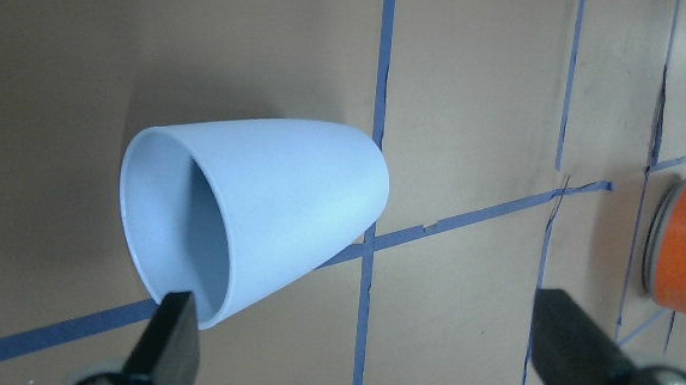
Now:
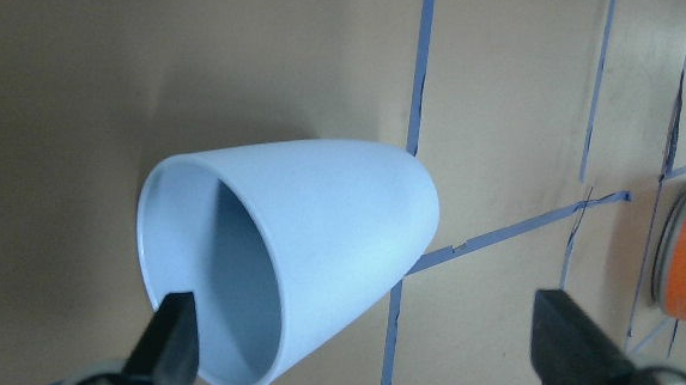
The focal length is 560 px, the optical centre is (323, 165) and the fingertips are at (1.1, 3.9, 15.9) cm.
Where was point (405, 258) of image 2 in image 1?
[352, 230]
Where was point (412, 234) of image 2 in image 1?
[362, 209]
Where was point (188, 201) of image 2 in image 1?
[164, 169]
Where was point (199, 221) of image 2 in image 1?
[175, 188]
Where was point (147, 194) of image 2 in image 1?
[128, 162]
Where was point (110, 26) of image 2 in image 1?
[103, 13]
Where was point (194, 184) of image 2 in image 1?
[169, 155]
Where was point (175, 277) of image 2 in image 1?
[154, 238]
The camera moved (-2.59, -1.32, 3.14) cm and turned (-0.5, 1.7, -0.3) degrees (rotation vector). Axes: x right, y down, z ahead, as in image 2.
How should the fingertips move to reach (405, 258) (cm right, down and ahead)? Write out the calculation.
Same point in image 1: (352, 230)
Lens distortion: small
With the camera's turn undone = (352, 230) rotated by (0.5, -1.7, 0.3) degrees = (335, 225)
Parallax in x = 335 - 405 = -70 px
Pixels from centre = 335 - 323 = 12 px
Depth = (focal length × move right - pixels from centre × move ahead) / parallax = (560 × (-2.59) - 12 × 3.14) / (-70) = (-1450.4 - 37.68) / (-70) = -1488.08 / (-70) = 21.3 cm
Right of the camera = (x - centre x) × depth / focal length = (405 - 323) × 21.3 / 560 = 3.1 cm
Down from the camera = (y - centre y) × depth / focal length = (258 - 165) × 21.3 / 560 = 3.5 cm
Offset = (right, down, depth) - fingertips = (3.1, 3.5, 21.3) - (1.1, 3.9, 15.9) = (2.0, -0.4, 5.4) cm
Between the fingers? no
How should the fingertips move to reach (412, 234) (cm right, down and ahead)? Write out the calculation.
Same point in image 1: (362, 209)
Lens distortion: small
With the camera's turn undone = (362, 209) rotated by (0.5, -1.7, 0.3) degrees = (345, 204)
Parallax in x = 345 - 412 = -67 px
Pixels from centre = 345 - 323 = 22 px
Depth = (focal length × move right - pixels from centre × move ahead) / parallax = (560 × (-2.59) - 22 × 3.14) / (-67) = (-1450.4 - 69.08) / (-67) = -1519.48 / (-67) = 22.7 cm
Right of the camera = (x - centre x) × depth / focal length = (412 - 323) × 22.7 / 560 = 3.6 cm
Down from the camera = (y - centre y) × depth / focal length = (234 - 165) × 22.7 / 560 = 2.8 cm
Offset = (right, down, depth) - fingertips = (3.6, 2.8, 22.7) - (1.1, 3.9, 15.9) = (2.5, -1.1, 6.8) cm
Between the fingers? no
